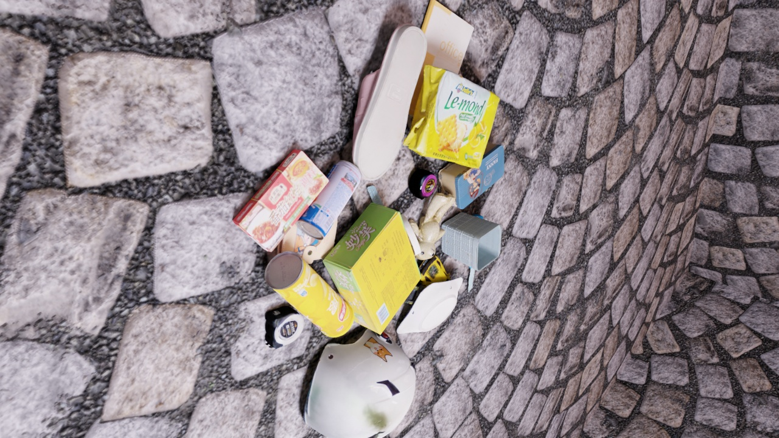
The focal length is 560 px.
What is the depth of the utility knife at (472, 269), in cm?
139.4
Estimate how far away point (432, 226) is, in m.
1.148
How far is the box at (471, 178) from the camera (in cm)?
123.3
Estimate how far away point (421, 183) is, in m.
1.108
